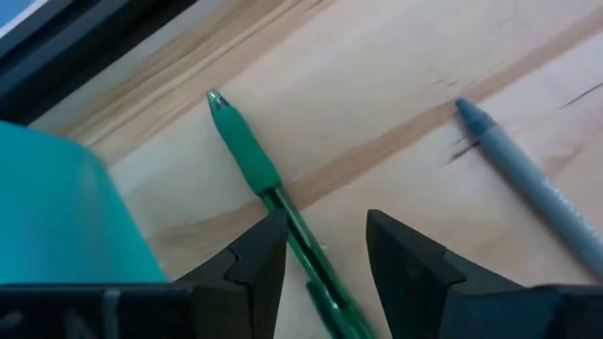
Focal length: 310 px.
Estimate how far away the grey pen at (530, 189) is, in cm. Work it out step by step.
Real span: about 1.0 cm
Edges: (522, 198), (544, 176)
Apparent span = sqrt((544 - 522)^2 + (198 - 176)^2) = 31 px
Distance from the camera = focal length * real span / apparent span = 310 * 1.0 / 31 = 10.0 cm
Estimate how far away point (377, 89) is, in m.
0.116
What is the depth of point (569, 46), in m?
0.107
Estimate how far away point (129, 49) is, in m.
0.129
